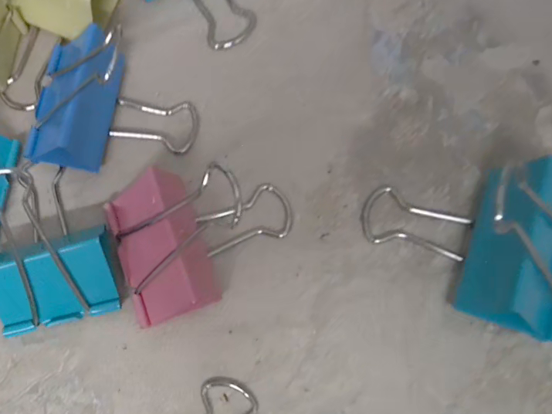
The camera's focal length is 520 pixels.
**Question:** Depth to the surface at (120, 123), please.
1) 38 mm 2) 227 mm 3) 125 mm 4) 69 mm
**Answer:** 2)

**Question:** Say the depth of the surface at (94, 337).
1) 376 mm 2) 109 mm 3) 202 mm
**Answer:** 3)

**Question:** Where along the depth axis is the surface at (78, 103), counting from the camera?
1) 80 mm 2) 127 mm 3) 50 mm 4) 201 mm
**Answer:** 4)

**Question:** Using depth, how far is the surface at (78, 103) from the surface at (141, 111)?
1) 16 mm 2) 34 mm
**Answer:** 2)

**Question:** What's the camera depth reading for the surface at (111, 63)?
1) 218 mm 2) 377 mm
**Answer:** 1)

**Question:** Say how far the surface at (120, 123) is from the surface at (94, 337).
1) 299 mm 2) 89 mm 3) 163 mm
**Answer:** 2)

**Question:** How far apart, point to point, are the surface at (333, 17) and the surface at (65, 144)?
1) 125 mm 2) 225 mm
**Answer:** 1)

